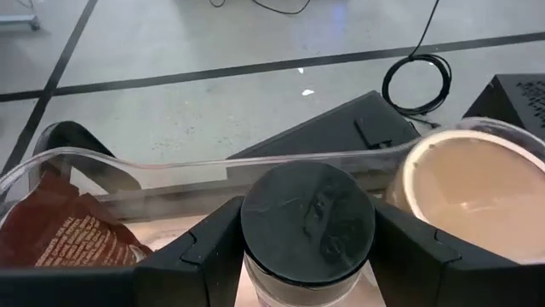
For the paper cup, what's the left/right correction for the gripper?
Right by 6.4 centimeters.
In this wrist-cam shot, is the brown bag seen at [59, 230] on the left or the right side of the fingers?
Left.
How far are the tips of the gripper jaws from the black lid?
About 2.1 centimeters.
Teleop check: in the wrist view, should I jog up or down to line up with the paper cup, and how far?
Up by 1.2 centimeters.
